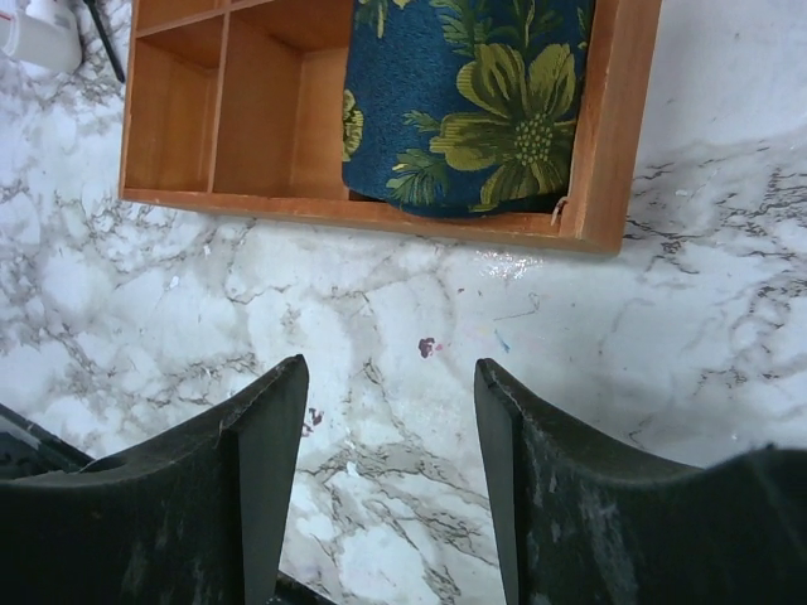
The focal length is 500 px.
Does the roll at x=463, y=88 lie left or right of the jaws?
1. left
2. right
2
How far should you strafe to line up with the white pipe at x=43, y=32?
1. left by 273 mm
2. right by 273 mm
1
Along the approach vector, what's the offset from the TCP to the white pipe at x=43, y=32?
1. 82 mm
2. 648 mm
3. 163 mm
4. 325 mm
4
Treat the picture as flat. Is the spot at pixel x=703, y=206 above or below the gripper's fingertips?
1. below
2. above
2
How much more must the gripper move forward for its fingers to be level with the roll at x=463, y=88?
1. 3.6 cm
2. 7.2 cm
1
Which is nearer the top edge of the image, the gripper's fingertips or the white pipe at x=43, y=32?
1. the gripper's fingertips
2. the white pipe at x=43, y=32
2
